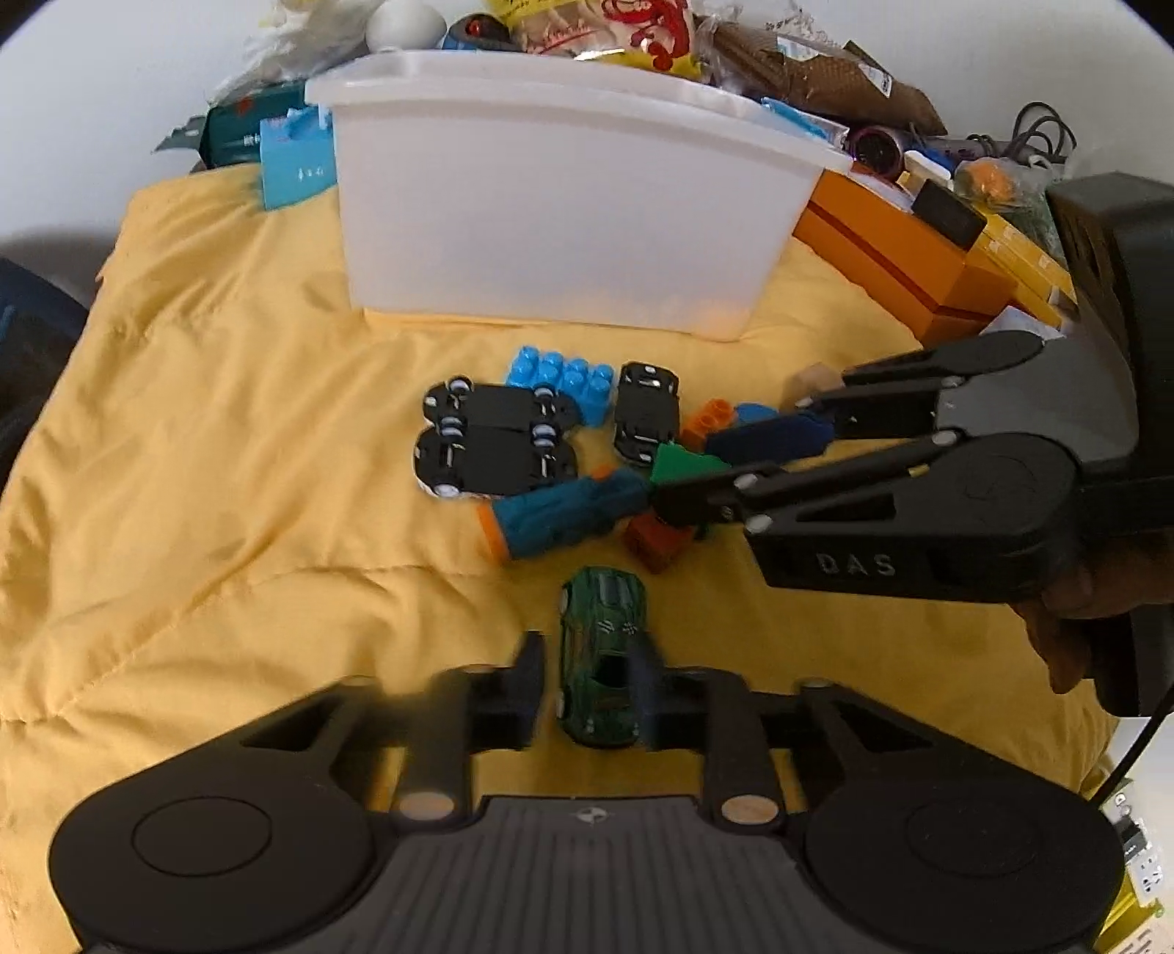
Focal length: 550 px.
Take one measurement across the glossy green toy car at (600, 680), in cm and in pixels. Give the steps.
Actual span ~ 5.5 cm
Edges: (597, 747), (606, 567)
Span in the image = sqrt((606 - 597)**2 + (747 - 567)**2) = 180 px
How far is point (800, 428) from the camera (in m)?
0.191
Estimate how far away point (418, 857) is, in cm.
5.0
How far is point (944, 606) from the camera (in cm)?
22.8
